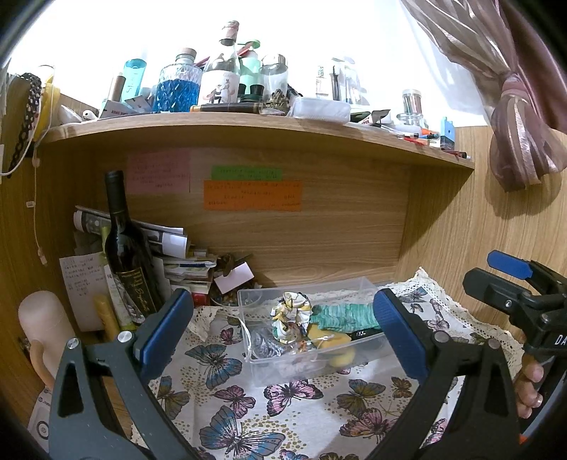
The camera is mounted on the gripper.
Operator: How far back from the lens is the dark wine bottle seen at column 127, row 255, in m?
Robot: 0.23 meters
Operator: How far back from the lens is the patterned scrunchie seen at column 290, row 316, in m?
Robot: 0.27 meters
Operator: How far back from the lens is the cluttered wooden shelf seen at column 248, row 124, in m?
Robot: 0.21 meters
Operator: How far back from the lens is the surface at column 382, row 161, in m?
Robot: 0.49 meters
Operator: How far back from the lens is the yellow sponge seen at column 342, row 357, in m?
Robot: 0.26 meters
